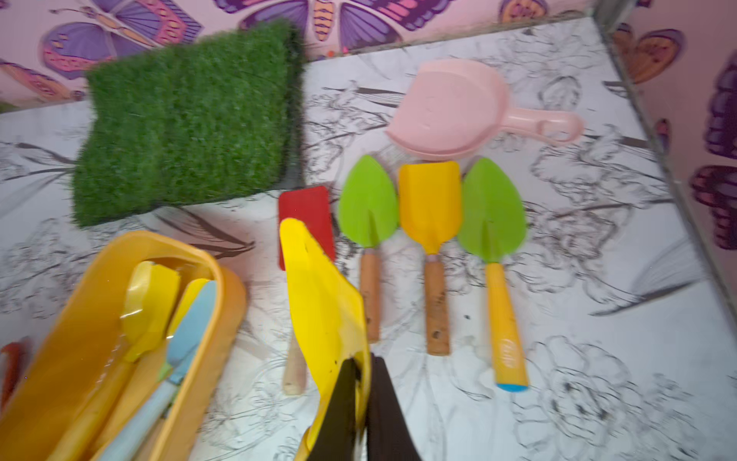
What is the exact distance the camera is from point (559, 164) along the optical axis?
294 mm

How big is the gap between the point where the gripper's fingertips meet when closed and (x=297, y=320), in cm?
3.6

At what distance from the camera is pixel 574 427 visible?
21.9 cm

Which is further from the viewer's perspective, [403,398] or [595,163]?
[595,163]

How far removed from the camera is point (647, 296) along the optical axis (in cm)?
24.1

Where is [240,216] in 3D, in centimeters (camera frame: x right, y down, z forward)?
(-15.9, -1.2, 33.8)

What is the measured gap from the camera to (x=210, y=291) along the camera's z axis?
0.926 feet

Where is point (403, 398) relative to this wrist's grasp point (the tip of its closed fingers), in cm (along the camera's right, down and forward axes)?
(3.9, 10.2, 15.0)

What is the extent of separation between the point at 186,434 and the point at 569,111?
518 millimetres

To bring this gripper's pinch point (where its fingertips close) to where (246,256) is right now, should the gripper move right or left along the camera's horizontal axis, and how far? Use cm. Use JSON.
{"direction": "left", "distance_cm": 14.3}

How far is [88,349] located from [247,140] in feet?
0.90

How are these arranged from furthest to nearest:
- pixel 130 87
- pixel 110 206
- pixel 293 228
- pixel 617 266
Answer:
pixel 130 87 → pixel 110 206 → pixel 617 266 → pixel 293 228

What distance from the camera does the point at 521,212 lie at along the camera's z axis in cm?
26.7

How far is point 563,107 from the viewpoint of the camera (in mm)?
315

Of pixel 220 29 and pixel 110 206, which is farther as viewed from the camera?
pixel 220 29

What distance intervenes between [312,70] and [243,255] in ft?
0.92

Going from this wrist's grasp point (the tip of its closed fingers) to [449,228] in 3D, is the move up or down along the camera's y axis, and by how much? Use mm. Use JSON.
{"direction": "up", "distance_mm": 48}

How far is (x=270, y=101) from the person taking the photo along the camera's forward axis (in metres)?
0.35

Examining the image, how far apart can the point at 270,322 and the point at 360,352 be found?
237 mm

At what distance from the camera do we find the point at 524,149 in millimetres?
307

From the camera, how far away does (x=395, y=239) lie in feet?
0.98

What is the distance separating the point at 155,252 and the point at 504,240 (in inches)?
15.10

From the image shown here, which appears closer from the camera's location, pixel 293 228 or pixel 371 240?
pixel 293 228

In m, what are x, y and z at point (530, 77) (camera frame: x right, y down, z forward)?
(0.219, -0.179, 0.336)

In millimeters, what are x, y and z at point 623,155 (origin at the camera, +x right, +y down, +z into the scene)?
(290, -73, 286)

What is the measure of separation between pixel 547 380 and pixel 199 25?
61.0 centimetres

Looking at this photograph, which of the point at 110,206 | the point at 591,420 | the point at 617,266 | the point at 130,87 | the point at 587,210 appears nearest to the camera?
the point at 591,420
